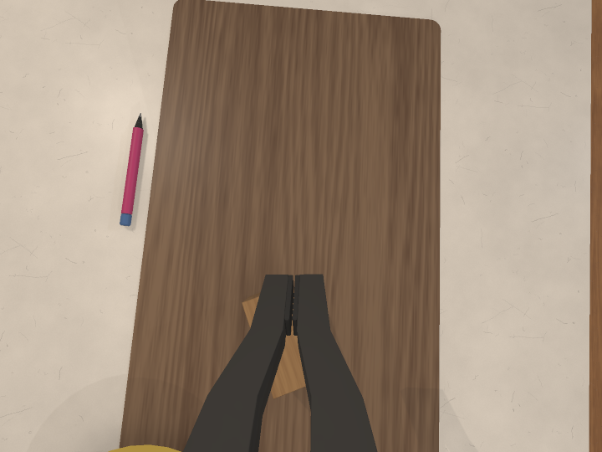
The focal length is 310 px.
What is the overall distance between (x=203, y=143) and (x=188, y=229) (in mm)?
80

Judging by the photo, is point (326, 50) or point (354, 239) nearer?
point (354, 239)

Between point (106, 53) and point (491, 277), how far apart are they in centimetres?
41.2

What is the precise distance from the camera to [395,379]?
266mm

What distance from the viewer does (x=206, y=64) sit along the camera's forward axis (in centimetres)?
29.4

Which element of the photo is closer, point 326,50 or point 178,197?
point 178,197

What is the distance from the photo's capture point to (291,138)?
28.8 cm

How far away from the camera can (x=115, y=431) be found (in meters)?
0.254

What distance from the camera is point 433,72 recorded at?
30.2 cm

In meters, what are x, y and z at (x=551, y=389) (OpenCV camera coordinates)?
(0.218, 0.142, 0.271)

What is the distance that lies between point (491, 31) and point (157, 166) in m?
0.351

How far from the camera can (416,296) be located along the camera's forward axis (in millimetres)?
275

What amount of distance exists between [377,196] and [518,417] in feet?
0.737

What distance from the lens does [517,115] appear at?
0.990 ft

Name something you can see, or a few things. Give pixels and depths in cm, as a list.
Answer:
- pen (132,173): 27.2 cm

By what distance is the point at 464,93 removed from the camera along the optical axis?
302mm

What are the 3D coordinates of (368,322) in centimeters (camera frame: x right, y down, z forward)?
(5.8, 8.4, 27.1)

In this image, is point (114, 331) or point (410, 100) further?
point (410, 100)
